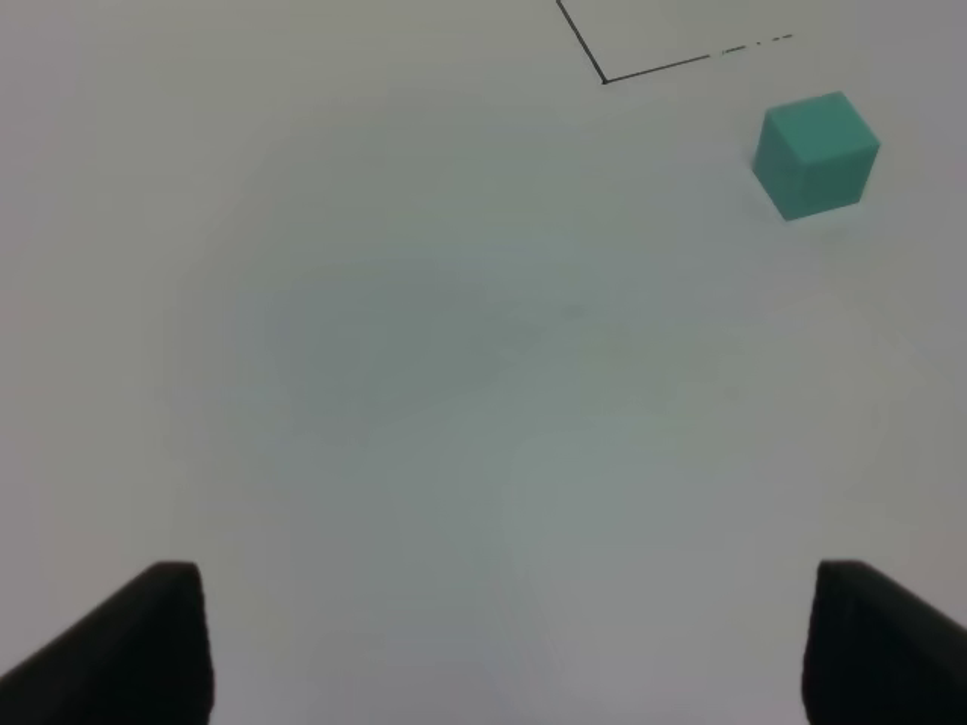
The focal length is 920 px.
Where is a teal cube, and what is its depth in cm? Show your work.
Position in the image: (816, 156)
Edges: (800, 100), (830, 211)
Size in pixels = sqrt((830 - 800)^2 + (211 - 100)^2) = 115 px
Real size: about 5.7 cm
Depth = focal length * real size / size in pixels = 920 * 5.7 / 115 = 45.6 cm
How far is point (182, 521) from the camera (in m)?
0.39
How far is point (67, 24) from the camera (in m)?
0.60
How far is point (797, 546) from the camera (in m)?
0.37
